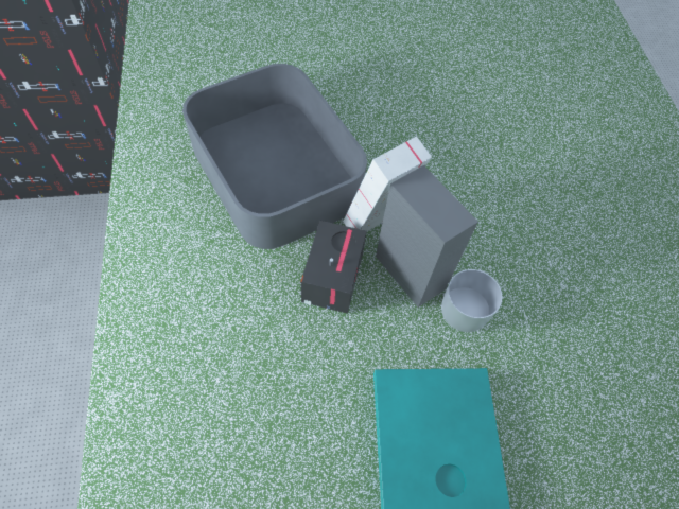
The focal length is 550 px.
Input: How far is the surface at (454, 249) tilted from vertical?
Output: 0 degrees
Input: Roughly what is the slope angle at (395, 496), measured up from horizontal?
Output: 0 degrees
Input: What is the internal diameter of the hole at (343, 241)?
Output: 0.034 m
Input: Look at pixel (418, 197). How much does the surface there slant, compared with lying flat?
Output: 0 degrees
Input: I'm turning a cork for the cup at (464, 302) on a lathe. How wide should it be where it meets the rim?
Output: 0.071 m
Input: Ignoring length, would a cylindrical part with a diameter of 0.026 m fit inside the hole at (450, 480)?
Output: yes
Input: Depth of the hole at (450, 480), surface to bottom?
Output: 0.006 m
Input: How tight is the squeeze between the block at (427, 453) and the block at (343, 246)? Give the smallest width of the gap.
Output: 0.094 m
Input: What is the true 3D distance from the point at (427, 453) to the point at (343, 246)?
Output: 0.289 m
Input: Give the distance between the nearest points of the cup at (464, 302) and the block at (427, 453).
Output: 0.058 m
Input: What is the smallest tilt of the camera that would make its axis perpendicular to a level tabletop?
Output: 30 degrees
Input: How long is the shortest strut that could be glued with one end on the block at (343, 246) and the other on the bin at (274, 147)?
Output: 0.023 m
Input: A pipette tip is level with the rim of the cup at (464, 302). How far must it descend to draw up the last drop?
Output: 0.050 m
